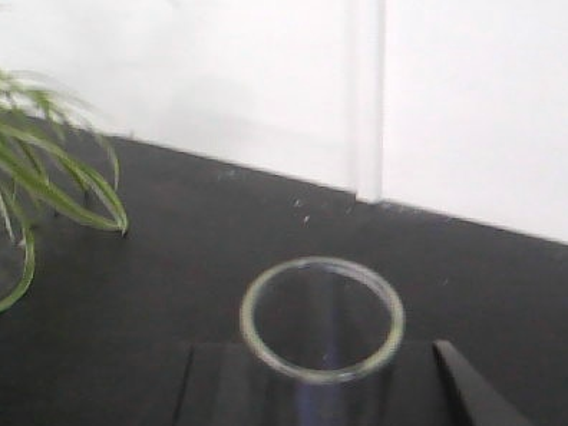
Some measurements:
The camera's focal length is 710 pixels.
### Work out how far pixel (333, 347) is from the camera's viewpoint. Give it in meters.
0.103 m

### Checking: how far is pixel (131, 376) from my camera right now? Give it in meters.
0.589 m

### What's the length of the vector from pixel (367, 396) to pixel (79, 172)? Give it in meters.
0.757 m

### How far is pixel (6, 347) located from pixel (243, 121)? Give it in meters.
0.411 m

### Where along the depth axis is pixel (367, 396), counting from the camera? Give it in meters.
0.086 m

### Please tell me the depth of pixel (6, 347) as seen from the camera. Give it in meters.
0.633 m

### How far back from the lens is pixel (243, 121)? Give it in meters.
0.911 m

